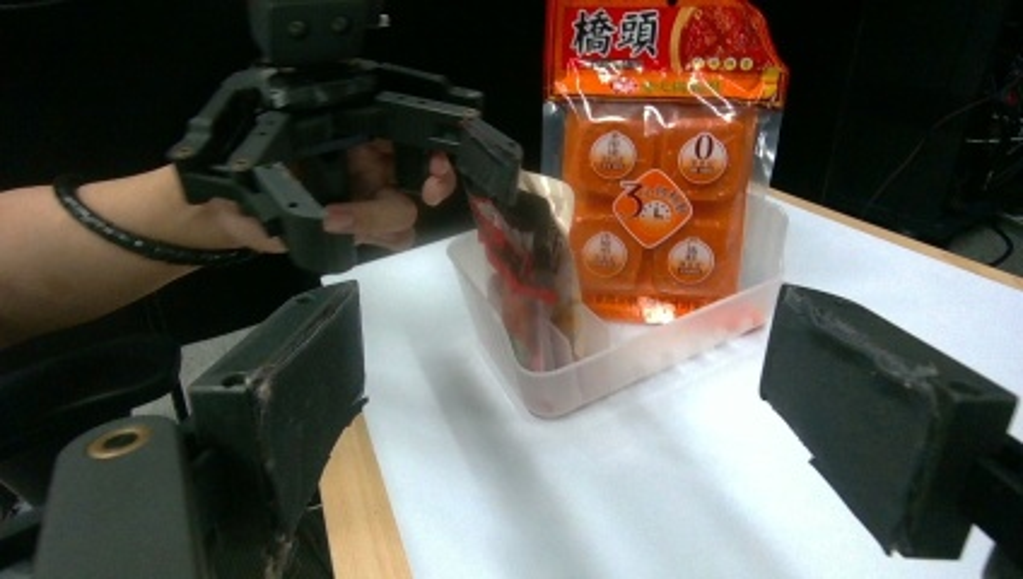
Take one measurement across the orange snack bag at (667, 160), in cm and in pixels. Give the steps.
Physical span ≈ 17.3 cm
Edge pixels: (546, 157), (768, 163)
Span in the image = √((768 − 546)² + (163 − 157)²) = 222 px
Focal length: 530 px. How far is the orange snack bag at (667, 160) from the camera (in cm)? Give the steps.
Depth = focal length × physical span / span in the image = 530 × 17.3 / 222 = 41.3 cm
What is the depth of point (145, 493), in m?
0.052
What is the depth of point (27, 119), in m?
0.869
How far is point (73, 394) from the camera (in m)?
0.408
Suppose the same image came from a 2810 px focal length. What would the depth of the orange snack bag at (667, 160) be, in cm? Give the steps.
Depth = focal length × physical span / span in the image = 2810 × 17.3 / 222 = 219.0 cm
